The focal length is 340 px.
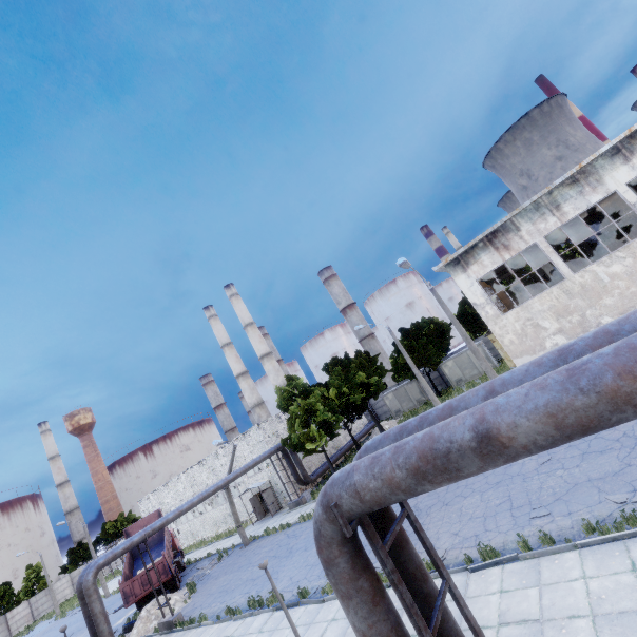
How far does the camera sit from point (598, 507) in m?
9.44

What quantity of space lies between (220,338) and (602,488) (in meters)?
58.6

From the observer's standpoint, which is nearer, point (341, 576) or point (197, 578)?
point (341, 576)

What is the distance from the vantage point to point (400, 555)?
4.92 m

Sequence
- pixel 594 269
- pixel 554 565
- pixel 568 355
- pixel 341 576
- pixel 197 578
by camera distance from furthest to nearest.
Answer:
pixel 197 578 > pixel 594 269 > pixel 554 565 > pixel 341 576 > pixel 568 355

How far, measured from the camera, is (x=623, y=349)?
106 inches

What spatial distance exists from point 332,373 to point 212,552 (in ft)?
65.2

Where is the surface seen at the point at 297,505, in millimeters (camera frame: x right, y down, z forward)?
(-1783, 16065, 29044)

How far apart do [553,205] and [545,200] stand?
44cm

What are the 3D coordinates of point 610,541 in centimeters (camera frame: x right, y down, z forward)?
(702, 538, 816)

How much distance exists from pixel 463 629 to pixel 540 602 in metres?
1.93

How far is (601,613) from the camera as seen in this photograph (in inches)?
265

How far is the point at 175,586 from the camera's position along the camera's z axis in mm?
25301

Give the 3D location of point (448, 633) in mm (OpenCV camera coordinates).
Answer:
(1795, 4352, 4692)

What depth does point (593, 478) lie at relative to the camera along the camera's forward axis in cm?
1076

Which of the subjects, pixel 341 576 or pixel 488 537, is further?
pixel 488 537

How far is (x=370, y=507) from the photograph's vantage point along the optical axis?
3923 mm

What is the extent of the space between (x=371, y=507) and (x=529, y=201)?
2032 cm

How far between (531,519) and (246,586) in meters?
15.8

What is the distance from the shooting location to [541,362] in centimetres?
387

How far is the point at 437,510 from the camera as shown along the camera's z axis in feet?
47.8

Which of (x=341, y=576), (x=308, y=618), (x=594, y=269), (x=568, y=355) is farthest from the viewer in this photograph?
(x=594, y=269)
